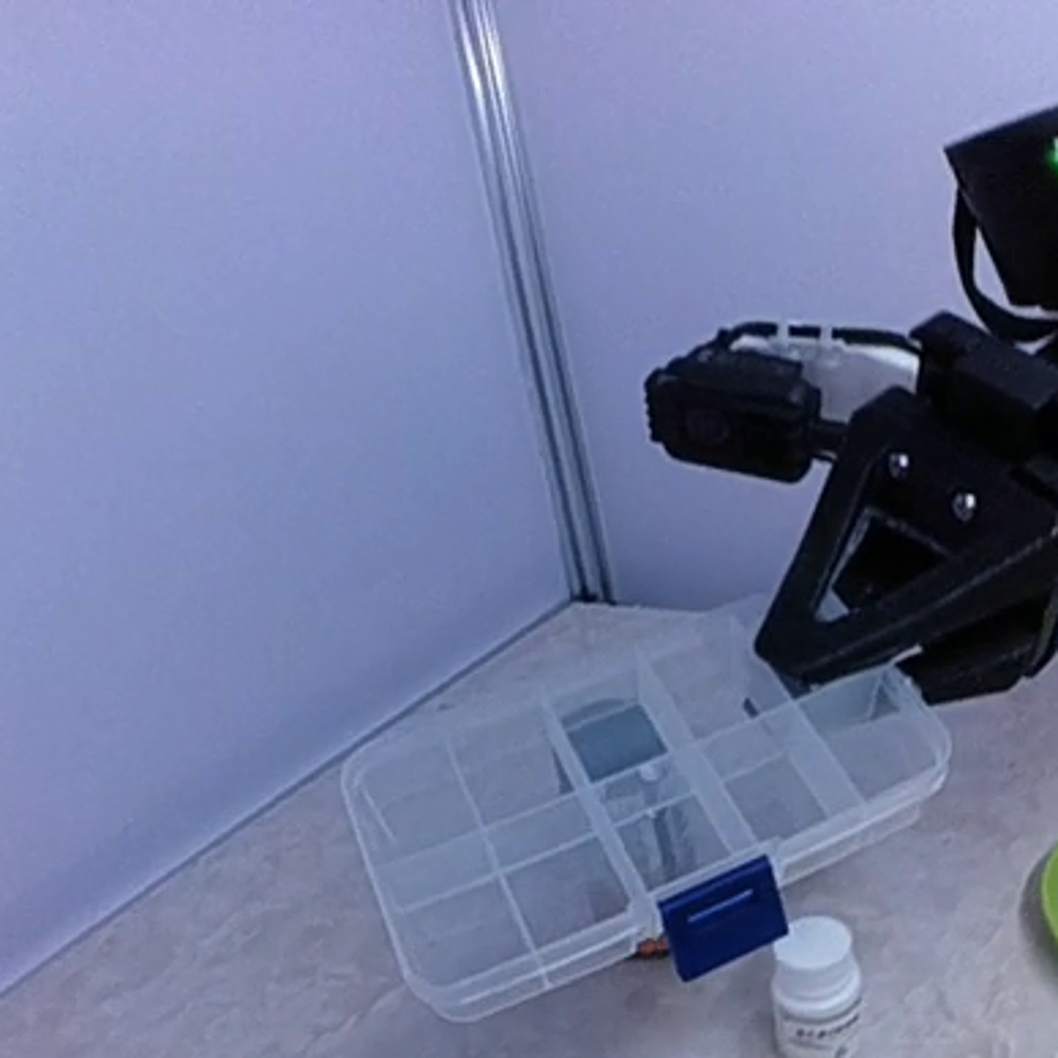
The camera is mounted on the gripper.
What's smaller in real life, the small white bottle at column 816, row 988 or the blue latch at column 729, row 914?
the blue latch

Which is it for the small white bottle at column 816, row 988 to reach the blue latch at column 729, row 914: farther from the camera, or closer to it?
closer

Which direction must the small white bottle at column 816, row 988 be moved, horizontally, to be centred in the photograph?
left

